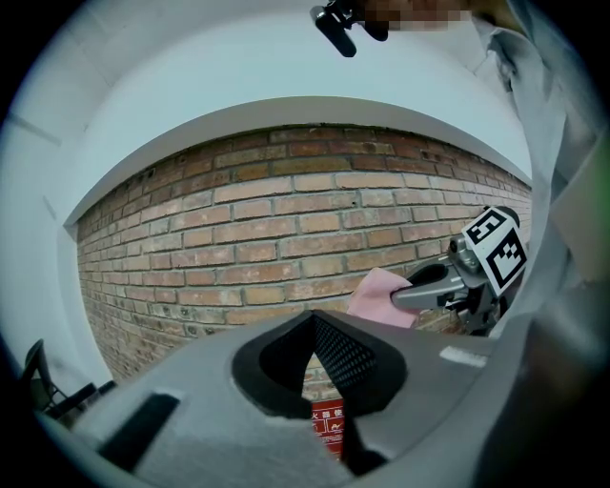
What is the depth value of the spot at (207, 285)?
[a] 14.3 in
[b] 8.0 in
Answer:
[a]
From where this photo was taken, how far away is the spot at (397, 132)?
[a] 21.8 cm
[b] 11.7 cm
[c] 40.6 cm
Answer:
[c]
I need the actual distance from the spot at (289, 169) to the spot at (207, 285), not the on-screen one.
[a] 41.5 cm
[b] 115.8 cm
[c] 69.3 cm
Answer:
[a]
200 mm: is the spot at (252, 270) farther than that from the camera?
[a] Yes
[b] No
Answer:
[a]
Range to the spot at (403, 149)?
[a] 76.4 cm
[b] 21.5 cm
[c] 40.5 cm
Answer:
[c]
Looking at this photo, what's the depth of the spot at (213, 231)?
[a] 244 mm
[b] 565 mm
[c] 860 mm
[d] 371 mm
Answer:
[d]
